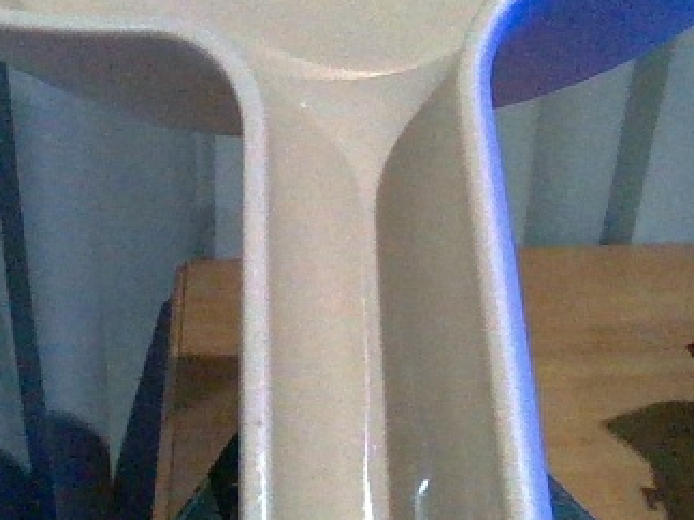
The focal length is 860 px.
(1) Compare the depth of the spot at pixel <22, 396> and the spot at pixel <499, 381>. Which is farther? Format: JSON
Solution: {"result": "spot at pixel <22, 396>"}
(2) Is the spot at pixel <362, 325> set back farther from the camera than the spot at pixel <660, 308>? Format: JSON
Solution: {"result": false}
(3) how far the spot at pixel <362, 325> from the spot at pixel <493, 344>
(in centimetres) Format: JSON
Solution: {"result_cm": 3}
